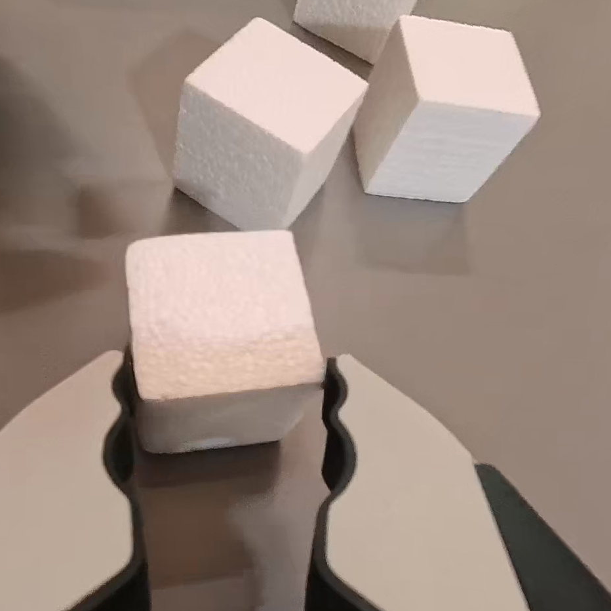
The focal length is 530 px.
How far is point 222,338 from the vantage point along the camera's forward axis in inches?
5.26

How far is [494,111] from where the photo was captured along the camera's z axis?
221 millimetres

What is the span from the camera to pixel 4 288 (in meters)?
0.17

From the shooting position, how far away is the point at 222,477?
163mm

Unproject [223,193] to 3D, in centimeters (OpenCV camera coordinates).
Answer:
(-3.4, -4.0, 21.0)

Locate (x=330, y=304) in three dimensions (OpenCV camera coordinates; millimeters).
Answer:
(7, 2, 213)

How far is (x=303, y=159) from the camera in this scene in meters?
0.18

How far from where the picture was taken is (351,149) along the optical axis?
265 mm

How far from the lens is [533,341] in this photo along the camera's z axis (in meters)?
0.23

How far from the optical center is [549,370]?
228 millimetres

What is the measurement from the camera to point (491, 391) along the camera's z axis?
214 mm
